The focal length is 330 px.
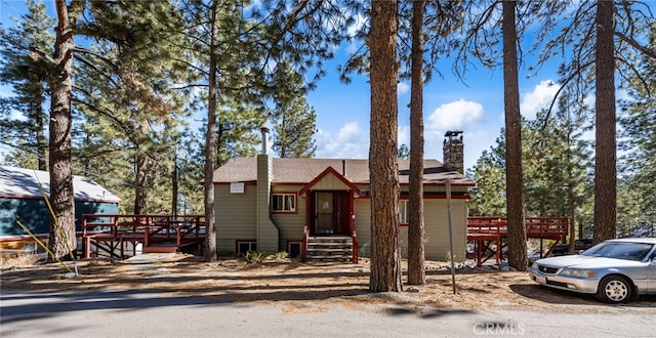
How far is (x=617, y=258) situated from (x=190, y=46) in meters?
13.2

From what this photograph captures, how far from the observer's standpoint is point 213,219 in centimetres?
1142

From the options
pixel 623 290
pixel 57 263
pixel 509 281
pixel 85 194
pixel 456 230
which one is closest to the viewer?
pixel 623 290

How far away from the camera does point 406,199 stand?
14.0m

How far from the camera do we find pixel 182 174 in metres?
22.4

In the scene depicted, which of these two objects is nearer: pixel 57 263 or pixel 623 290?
pixel 623 290

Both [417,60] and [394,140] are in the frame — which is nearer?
[394,140]

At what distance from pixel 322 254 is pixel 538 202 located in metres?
19.3

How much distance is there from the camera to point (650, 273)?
624cm

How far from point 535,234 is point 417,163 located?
9423 mm

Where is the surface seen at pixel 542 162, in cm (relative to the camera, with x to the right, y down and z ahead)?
(1499, -47, 2291)

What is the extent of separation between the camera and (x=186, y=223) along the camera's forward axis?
13.9 meters

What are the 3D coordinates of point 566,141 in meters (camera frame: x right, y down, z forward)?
(16.50, -1.88, 22.72)

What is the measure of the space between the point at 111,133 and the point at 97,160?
10.5 m

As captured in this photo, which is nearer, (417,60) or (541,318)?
(541,318)

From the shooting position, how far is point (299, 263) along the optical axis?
37.0 ft

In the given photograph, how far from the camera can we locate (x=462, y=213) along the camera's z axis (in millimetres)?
13914

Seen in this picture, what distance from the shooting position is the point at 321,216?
14.6 meters

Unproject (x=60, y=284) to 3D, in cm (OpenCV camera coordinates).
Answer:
(-594, 257, 730)

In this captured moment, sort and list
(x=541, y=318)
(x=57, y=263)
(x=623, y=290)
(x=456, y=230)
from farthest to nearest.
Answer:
(x=456, y=230), (x=57, y=263), (x=623, y=290), (x=541, y=318)

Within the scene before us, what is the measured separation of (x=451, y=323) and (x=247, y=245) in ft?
34.2

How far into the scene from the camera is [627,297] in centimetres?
613

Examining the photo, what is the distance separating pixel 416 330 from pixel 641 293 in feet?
16.4
